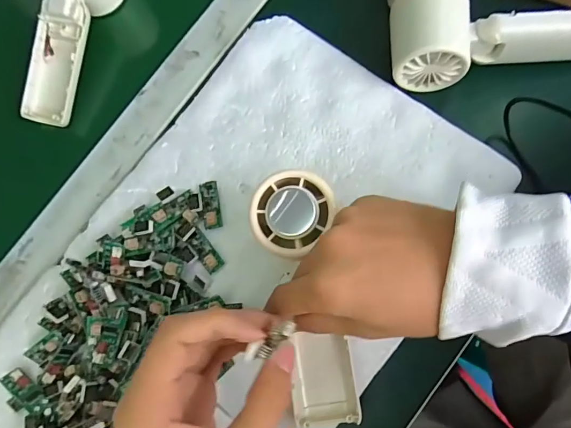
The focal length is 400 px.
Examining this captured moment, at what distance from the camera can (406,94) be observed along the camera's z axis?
1.029ft

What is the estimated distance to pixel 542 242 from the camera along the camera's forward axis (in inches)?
6.58

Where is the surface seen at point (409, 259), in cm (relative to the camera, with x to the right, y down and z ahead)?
(6.0, 2.2, 18.3)

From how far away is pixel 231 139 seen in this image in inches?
13.16

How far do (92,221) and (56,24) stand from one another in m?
0.180

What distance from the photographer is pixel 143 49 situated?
1.487 ft

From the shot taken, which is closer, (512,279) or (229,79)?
(512,279)

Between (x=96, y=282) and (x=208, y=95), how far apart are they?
0.173 metres

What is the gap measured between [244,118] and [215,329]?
0.640 ft

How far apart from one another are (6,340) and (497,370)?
50.3 cm

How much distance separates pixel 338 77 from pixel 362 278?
19.9 cm

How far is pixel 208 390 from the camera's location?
0.232m

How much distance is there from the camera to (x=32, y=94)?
38.8 centimetres

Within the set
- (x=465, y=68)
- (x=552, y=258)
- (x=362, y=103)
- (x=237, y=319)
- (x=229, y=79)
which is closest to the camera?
(x=552, y=258)

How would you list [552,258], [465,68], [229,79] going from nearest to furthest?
1. [552,258]
2. [465,68]
3. [229,79]

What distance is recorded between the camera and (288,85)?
33.7cm

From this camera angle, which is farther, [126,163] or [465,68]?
[126,163]

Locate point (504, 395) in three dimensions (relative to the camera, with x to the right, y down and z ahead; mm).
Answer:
(269, 222, 439)

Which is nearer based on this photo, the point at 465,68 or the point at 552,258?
the point at 552,258

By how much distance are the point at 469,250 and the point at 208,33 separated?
0.304 metres

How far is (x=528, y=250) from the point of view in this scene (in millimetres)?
168

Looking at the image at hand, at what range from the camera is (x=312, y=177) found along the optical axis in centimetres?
25.0

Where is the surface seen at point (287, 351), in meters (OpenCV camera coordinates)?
(0.001, 0.073, 0.203)
